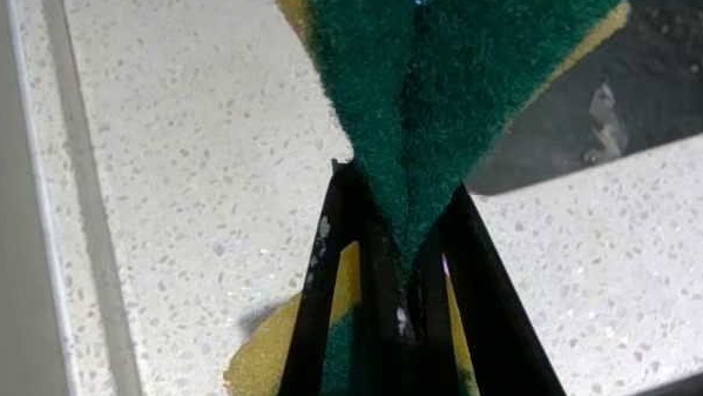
- Give me the depth of the surface at x=181, y=172. Report lengths in millimeters.
- Around 351 mm
- The surface at x=119, y=373 is less than 500 mm from camera, true?
- Yes
- What's the depth of the surface at x=649, y=111 in this frame? Report lengths in millimeters.
- Around 630 mm
- Of the two, the surface at x=689, y=67 and the surface at x=173, y=282, which is closest to the camera?
- The surface at x=173, y=282
- Tell me the distance between the camera and the surface at x=621, y=292. Report lengths in millimeters.
- Around 335 mm
